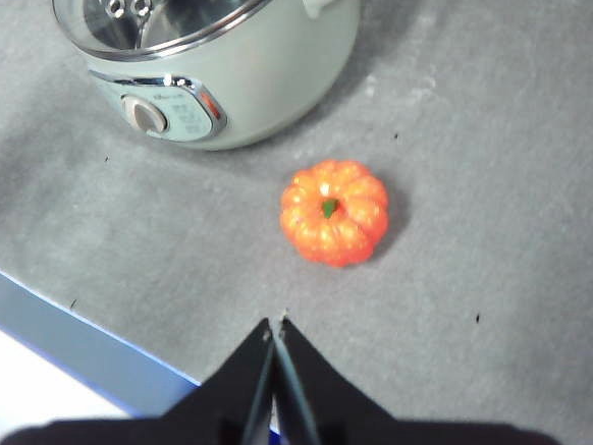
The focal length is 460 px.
<question>If you read the image row by row starting at the top edge, which of the lid or the orange pumpkin comes up first?</question>
<answer>the lid</answer>
<question>Shove the lid away from the orange pumpkin: does it go right or left in this picture?</question>
<answer>left</answer>
<question>To make space for a caption beside the orange pumpkin, away from the lid, should the image be padded on the left or right edge?</question>
<answer>right</answer>
<question>If you pan a magnifier upward starting at the photo's bottom edge, which of the lid or the orange pumpkin does it pass over first?</question>
<answer>the orange pumpkin</answer>
